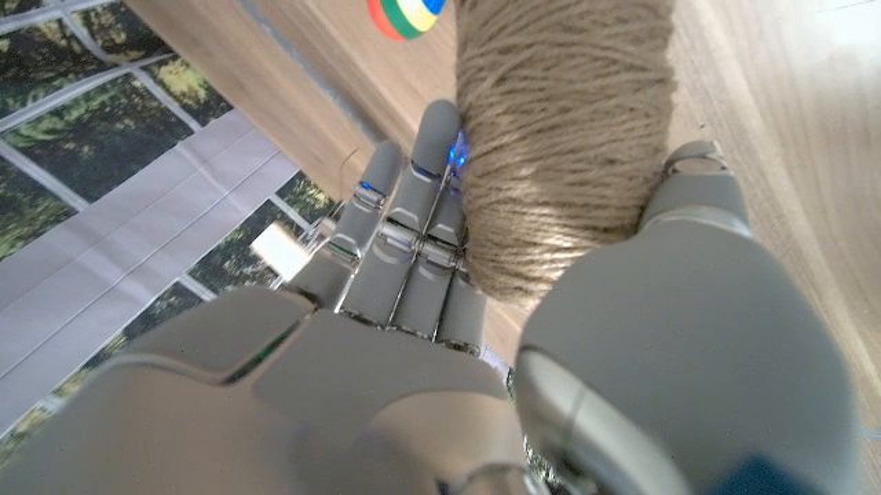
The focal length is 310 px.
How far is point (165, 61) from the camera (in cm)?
55.5
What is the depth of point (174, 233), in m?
0.517
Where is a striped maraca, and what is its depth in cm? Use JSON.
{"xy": [405, 18], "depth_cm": 26.2}
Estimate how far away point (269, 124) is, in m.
0.583
